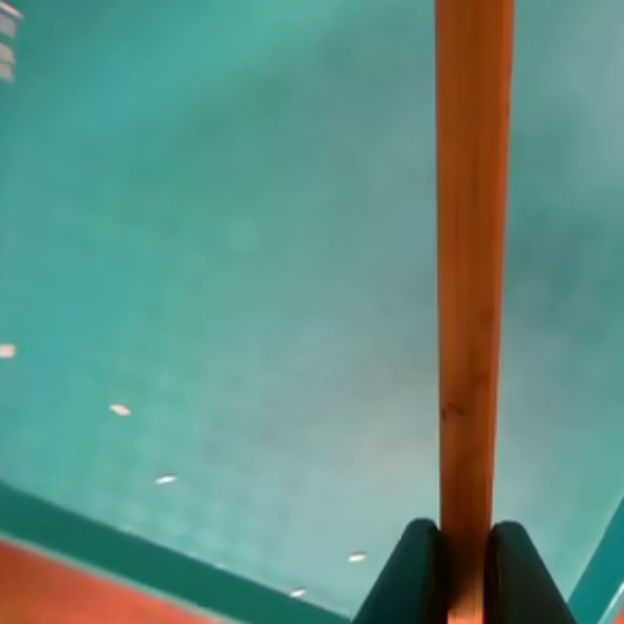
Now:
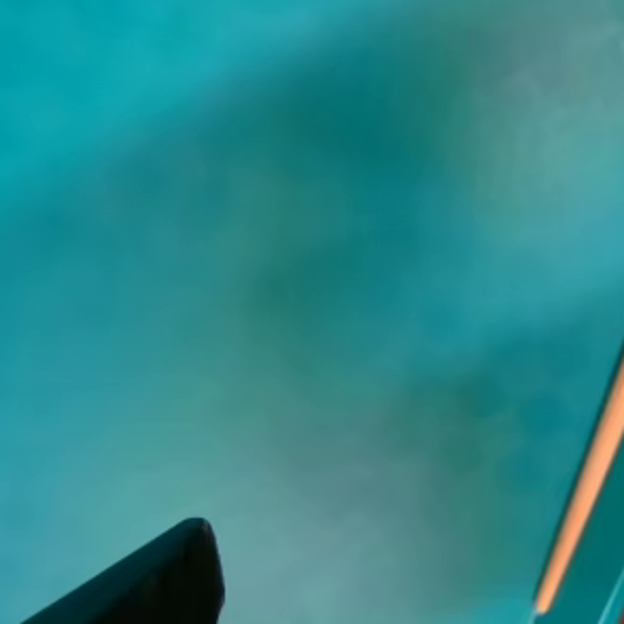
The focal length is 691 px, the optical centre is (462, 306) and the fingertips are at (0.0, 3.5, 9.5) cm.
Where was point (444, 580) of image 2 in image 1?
[571, 424]
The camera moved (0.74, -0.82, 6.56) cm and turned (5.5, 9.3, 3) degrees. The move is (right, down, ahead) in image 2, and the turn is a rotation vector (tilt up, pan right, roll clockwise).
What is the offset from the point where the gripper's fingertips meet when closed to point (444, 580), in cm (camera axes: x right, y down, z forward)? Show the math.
In image 1: (571, 424)
Lens distortion: small
With the camera's turn undone = (571, 424) rotated by (-5.5, -9.3, -3) degrees = (467, 489)
Disparity in y = 489 - 580 = -91 px
Pixels from centre = 489 - 306 = 183 px
Depth = (focal length * move down - pixels from centre * move ahead) / disparity = (691 * (-0.82) - 183 * 6.56) / (-91) = (-566.62 - 1200.48) / (-91) = -1767.1 / (-91) = 19.4 cm
Right of the camera = (x - centre x) * depth / focal length = (444 - 462) * 19.4 / 691 = -0.5 cm
Down from the camera = (y - centre y) * depth / focal length = (580 - 306) * 19.4 / 691 = 7.7 cm
Offset = (right, down, depth) - fingertips = (-0.5, 7.7, 19.4) - (0.0, 3.5, 9.5) = (-0.5, 4.2, 9.9) cm
Between the fingers? no
